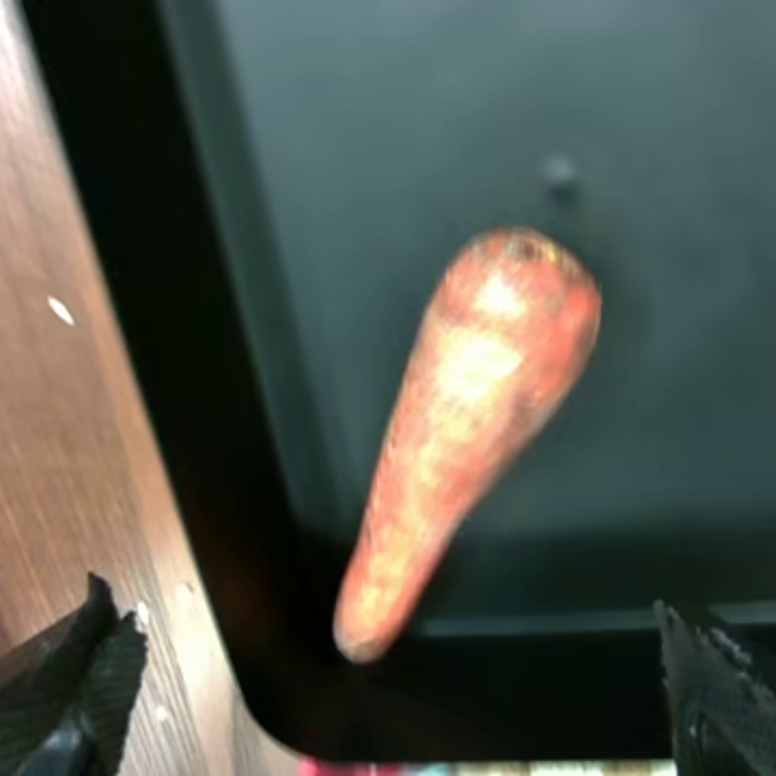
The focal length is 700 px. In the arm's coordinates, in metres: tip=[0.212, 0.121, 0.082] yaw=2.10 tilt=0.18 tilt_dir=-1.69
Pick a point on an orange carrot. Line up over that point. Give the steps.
Orange carrot: at (509, 326)
Going straight down, the gripper lands at: (437, 439)
Error right in the picture: about 0.015 m
Error up in the picture: about 0.027 m
Picture right, in the arm's axes = (cos(yaw), sin(yaw)) = (cos(2.10), sin(2.10)) = (-0.505, 0.863)
Picture up, in the arm's axes = (-sin(yaw), cos(yaw)) = (-0.863, -0.505)
Move = error right * picture right + error up * picture up = 0.015 * (-0.505, 0.863) + 0.027 * (-0.863, -0.505) = (-0.031, -0.001) m
Target = tip + move = (0.212, 0.121) + (-0.031, -0.001) = (0.181, 0.120) m
Length of the move = sqrt((-0.031)^2 + (-0.001)^2) = 0.031 m
Already lined up (within 0.02 m)? 0.031 >= 0.02, so no
